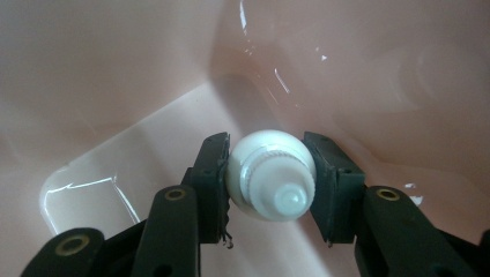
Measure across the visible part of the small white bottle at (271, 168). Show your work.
Real size ≈ 3.1 cm
Edges: (271, 129), (271, 221)
Size in the image = 221 - 129 = 92 px
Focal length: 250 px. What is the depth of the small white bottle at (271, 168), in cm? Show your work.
Depth = focal length · real size / size in the image = 250 · 3.1 / 92 = 8.4 cm
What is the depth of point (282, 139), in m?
0.089
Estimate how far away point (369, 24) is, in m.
0.163
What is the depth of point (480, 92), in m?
0.162
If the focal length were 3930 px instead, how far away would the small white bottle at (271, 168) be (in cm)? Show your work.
Depth = focal length · real size / size in the image = 3930 · 3.1 / 92 = 132.4 cm
